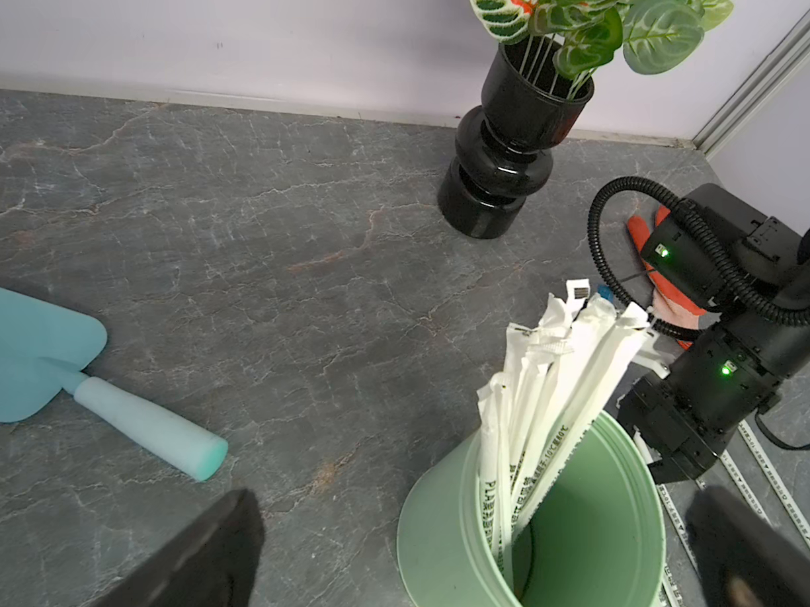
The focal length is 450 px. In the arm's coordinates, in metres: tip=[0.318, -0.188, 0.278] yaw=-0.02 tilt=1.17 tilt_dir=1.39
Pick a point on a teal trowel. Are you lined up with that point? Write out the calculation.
Teal trowel: pixel (13, 345)
Spot straight below the gripper: (324, 596)
Offset right in the picture ≈ -0.224 m
Offset up in the picture ≈ 0.123 m
Picture right, in the arm's axes = (cos(yaw), sin(yaw)) = (cos(-0.02), sin(-0.02)) = (1.000, -0.020)
Picture up, in the arm's axes = (-sin(yaw), cos(yaw)) = (0.020, 1.000)
Move = offset right · picture right + offset up · picture up = -0.224 · (1.000, -0.020) + 0.123 · (0.020, 1.000) = (-0.222, 0.127) m
Target = tip + move = (0.318, -0.188) + (-0.222, 0.127) = (0.096, -0.061) m
Distance to move = √((-0.222)² + 0.127²) = 0.256 m
Lined up (within 0.02 m)? 0.256 ≥ 0.02, so no
